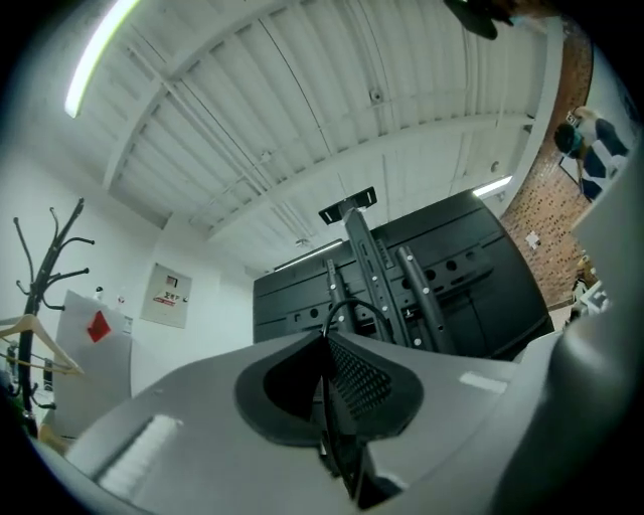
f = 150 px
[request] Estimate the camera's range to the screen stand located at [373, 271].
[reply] 0.43 metres
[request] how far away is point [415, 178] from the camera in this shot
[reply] 1.77 metres
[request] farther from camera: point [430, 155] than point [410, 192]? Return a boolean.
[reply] false
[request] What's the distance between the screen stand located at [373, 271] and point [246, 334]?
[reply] 2.24 metres
